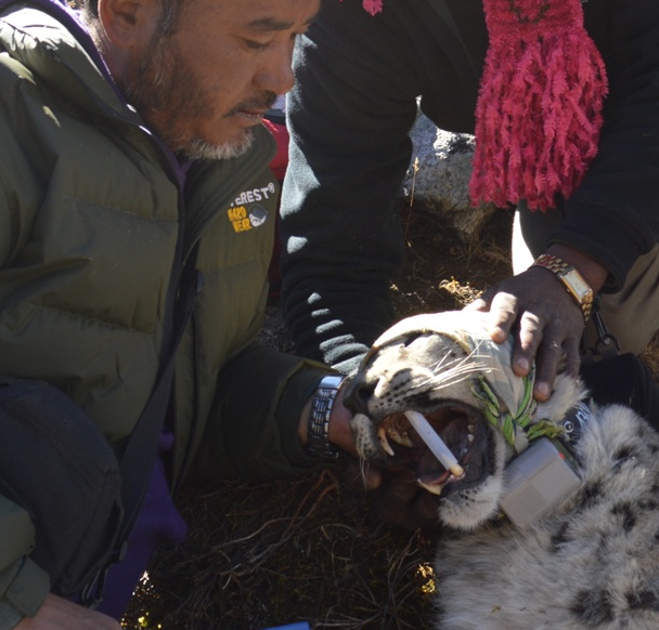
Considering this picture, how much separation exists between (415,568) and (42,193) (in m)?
1.68

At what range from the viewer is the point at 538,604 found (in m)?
2.79

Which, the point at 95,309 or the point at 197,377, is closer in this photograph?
the point at 95,309

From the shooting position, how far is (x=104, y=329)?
2.55 m

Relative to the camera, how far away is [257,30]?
2586mm

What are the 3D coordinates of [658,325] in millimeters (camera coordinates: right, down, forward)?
(1368, 43, 4159)

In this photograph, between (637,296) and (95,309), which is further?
(637,296)

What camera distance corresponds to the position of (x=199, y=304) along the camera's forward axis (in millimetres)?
3043

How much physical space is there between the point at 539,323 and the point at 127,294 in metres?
1.20

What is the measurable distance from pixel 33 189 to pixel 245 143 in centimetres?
70

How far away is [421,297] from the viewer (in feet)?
14.5

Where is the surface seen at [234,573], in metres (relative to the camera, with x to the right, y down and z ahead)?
(-0.30, 0.81, 3.11)

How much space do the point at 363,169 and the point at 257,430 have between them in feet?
3.97

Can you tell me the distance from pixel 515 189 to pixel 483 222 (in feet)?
3.56

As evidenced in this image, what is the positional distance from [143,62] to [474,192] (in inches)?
57.6

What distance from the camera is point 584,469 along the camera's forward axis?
9.48ft

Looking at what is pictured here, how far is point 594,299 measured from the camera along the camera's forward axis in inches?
129

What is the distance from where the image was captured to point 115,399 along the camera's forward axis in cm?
257

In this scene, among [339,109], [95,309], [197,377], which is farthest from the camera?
[339,109]

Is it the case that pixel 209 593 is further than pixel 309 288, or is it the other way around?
pixel 309 288

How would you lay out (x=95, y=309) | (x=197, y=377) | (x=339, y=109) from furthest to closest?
(x=339, y=109) > (x=197, y=377) > (x=95, y=309)

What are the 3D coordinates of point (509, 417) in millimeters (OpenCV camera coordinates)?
(495, 281, 2733)

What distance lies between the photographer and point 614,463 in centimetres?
290
